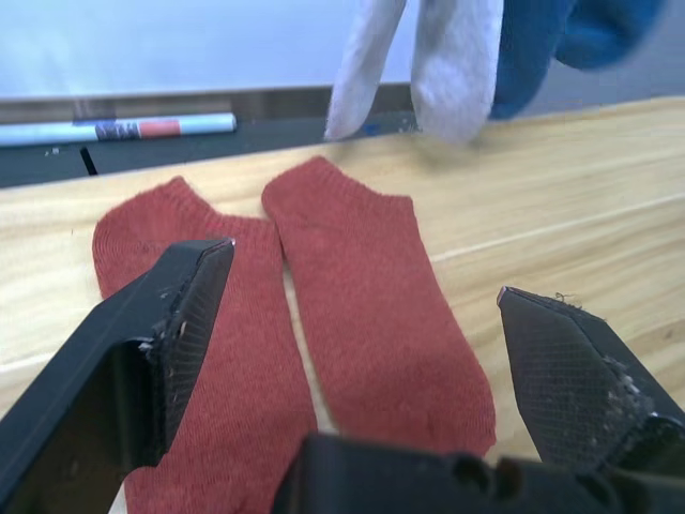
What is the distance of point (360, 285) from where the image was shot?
0.24 m

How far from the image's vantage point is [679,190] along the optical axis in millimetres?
305

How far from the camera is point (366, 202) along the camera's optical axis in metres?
0.27

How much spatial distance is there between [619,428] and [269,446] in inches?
6.09

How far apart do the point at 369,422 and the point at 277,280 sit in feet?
0.29

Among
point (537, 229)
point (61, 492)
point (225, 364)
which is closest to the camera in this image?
point (61, 492)

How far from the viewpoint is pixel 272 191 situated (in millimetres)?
260

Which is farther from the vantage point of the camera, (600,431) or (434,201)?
(434,201)

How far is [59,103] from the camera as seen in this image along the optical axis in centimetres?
90.4

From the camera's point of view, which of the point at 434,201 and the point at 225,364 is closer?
the point at 225,364

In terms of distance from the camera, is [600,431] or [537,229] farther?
[537,229]

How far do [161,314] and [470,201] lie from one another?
0.26 m

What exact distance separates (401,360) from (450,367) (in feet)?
0.08

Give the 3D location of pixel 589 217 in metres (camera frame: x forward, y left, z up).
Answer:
(0.291, -0.174, 0.027)

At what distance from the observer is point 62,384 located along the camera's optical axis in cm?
5.7

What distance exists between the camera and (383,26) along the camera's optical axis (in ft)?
0.67

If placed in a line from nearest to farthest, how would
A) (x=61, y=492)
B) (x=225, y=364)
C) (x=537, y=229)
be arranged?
(x=61, y=492) < (x=225, y=364) < (x=537, y=229)

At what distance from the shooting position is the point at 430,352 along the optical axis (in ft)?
0.71

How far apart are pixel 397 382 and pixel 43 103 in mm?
1032

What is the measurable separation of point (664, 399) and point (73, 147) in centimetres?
118.4

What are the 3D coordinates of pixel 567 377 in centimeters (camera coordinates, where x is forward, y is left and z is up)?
(7.8, -4.2, -2.3)

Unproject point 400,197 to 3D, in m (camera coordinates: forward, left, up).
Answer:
(0.278, -0.040, 0.039)

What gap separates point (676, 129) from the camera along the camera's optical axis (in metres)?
0.34
